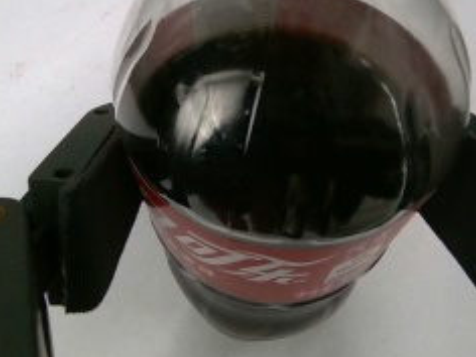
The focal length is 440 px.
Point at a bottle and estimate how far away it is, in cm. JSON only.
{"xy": [293, 81], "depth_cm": 7.0}
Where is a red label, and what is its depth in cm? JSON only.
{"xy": [261, 271], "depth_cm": 8.1}
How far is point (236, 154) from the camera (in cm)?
7.1
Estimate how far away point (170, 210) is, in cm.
8.0
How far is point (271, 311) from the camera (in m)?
0.103
